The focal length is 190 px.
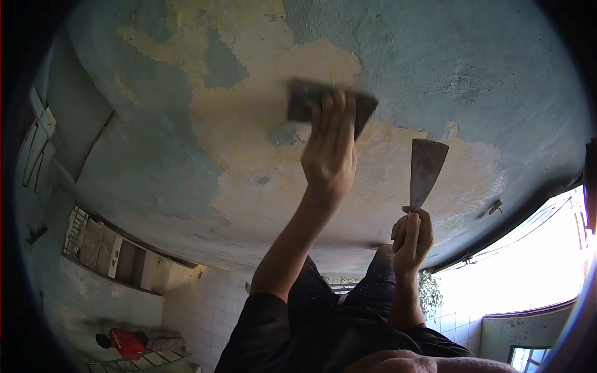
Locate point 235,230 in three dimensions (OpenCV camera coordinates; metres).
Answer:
(-0.289, 0.179, 0.738)

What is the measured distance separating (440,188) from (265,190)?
1.415 feet

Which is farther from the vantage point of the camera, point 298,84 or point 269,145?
point 269,145

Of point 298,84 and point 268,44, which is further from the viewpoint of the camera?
point 298,84

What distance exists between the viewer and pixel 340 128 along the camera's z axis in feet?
0.772

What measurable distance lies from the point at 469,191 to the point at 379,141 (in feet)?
1.186

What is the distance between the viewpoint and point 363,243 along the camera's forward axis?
823 millimetres

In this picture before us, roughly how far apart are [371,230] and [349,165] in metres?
0.497

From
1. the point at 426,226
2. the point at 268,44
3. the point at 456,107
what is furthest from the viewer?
the point at 426,226

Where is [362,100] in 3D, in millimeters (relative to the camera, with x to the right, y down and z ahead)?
(74, -113, 226)

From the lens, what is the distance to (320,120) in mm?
249

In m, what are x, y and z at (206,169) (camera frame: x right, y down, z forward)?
(-0.222, -0.038, 0.383)

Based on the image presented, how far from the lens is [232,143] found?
1.034ft

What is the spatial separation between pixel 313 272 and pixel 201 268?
2737 millimetres

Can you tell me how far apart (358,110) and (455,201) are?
0.463 m

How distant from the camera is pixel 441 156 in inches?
9.45

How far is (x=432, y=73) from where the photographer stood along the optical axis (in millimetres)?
172

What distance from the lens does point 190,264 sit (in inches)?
103.88

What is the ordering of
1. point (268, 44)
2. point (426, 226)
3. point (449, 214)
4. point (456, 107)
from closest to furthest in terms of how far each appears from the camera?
1. point (268, 44)
2. point (456, 107)
3. point (426, 226)
4. point (449, 214)

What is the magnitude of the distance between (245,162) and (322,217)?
0.182m

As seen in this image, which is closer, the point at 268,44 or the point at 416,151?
the point at 268,44

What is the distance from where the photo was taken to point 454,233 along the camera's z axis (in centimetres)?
71.0

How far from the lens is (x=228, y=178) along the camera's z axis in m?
0.410
